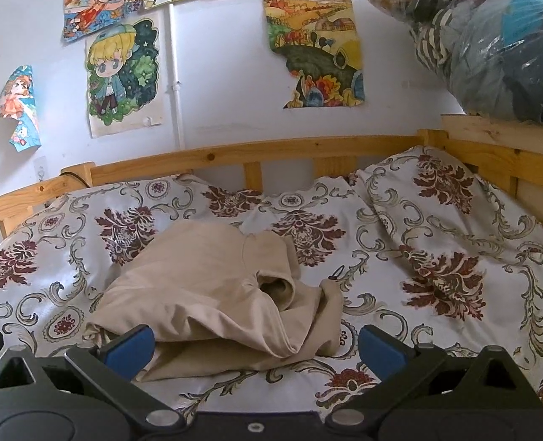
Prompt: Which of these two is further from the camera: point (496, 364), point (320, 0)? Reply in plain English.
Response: Point (320, 0) is further.

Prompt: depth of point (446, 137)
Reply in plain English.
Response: 77.4 cm, roughly.

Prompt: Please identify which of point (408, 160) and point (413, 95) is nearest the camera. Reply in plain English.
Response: Point (408, 160) is closest.

